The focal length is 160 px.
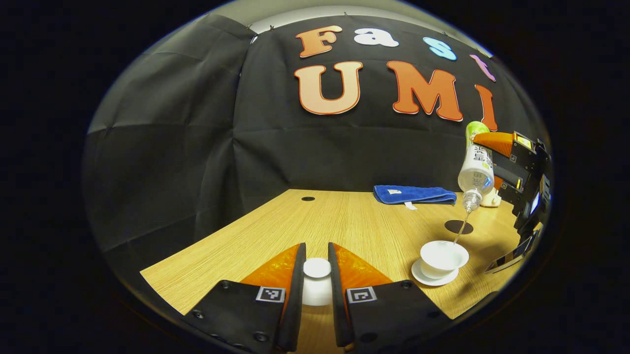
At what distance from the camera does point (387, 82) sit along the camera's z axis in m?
0.52

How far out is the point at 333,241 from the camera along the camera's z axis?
318 millimetres

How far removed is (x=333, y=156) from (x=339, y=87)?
0.36 m

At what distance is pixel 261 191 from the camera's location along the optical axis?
0.77 m

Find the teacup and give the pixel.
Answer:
(443, 256)

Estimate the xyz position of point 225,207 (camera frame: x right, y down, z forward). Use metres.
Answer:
(-0.415, 0.146, 0.632)

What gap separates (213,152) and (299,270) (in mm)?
657

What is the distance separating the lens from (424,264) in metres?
0.15

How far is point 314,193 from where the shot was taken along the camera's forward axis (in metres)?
0.71

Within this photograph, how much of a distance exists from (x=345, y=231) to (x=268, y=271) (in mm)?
308

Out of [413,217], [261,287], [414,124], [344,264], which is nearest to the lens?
[261,287]

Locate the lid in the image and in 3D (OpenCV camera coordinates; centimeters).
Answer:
(317,267), at (0.1, 7.5, 10.1)

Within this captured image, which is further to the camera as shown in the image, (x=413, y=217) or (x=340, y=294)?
(x=413, y=217)

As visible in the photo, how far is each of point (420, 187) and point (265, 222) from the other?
0.67 metres

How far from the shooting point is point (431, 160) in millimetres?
561

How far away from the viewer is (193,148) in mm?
455

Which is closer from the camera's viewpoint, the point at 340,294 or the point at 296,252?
the point at 340,294

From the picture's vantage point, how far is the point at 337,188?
746 millimetres

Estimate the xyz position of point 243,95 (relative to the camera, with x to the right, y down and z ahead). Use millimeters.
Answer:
(-364, -486, 631)
